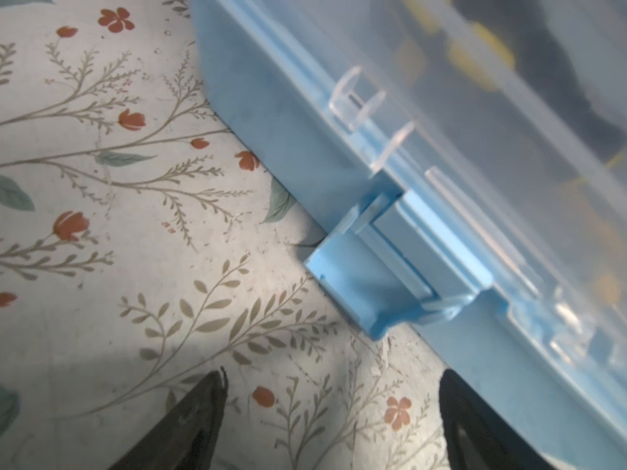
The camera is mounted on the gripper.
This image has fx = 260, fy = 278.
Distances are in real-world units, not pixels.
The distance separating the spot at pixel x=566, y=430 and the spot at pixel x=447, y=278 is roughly 7.4 cm.
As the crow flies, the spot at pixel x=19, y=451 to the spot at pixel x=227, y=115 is 13.8 cm.
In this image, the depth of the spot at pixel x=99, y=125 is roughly 13.0 cm.
